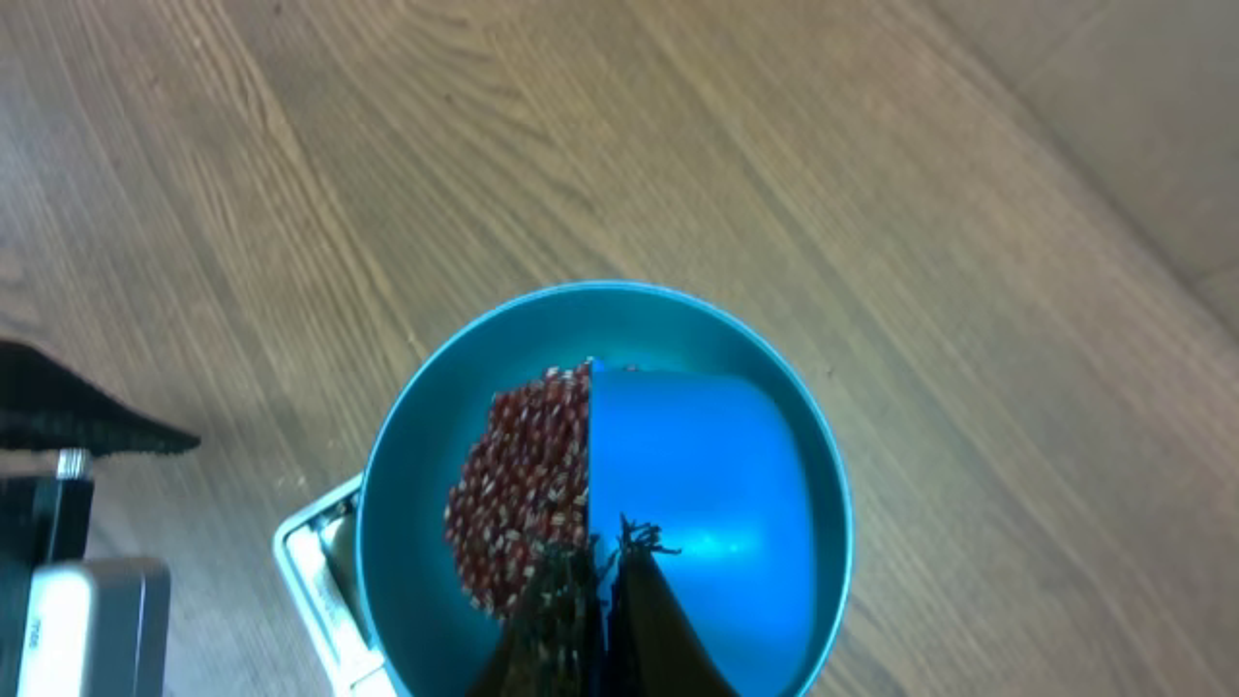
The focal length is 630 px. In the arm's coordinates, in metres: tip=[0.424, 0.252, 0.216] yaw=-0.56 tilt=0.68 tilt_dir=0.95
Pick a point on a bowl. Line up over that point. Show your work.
Bowl: pixel (626, 322)
Spot straight below the gripper: (595, 527)
Offset right in the image ≈ 0.011 m
Offset up in the image ≈ 0.081 m
Image right, in the arm's axes = (cos(yaw), sin(yaw)) = (cos(-0.56), sin(-0.56)) = (0.847, -0.531)
Image up, in the arm's axes = (-sin(yaw), cos(yaw)) = (0.531, 0.847)
Move = offset right × image right + offset up × image up = 0.011 × (0.847, -0.531) + 0.081 × (0.531, 0.847) = (0.052, 0.063) m
Target = tip + move = (0.424, 0.252) + (0.052, 0.063) = (0.476, 0.315) m
Length of the move = √(0.052² + 0.063²) = 0.082 m
Lined up before the move (within 0.02 m)? 0.082 ≥ 0.02, so no
